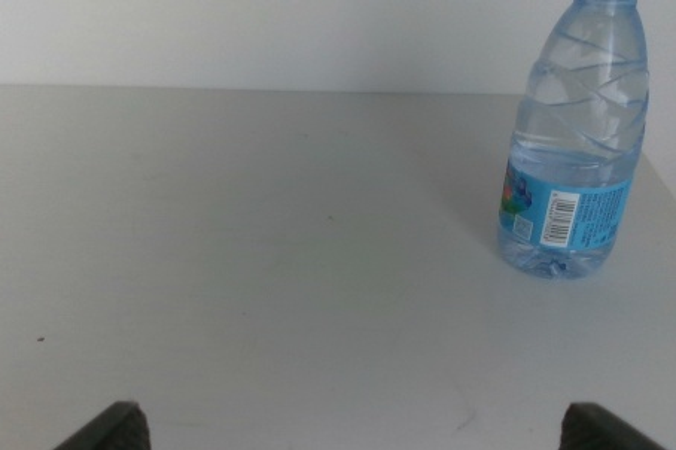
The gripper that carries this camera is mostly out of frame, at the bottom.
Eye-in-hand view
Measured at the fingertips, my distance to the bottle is 26.3 centimetres.
